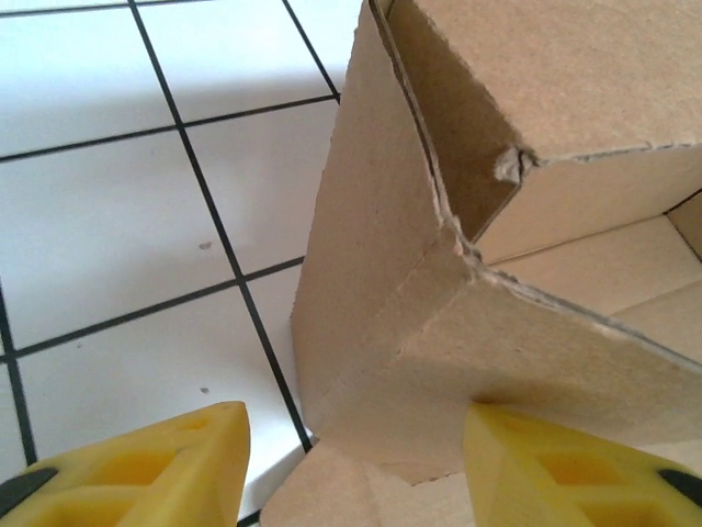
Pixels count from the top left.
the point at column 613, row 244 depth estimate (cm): 27.4
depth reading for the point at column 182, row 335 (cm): 19.8
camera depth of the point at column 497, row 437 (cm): 7.5
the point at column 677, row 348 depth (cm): 25.3
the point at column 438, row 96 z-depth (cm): 6.9
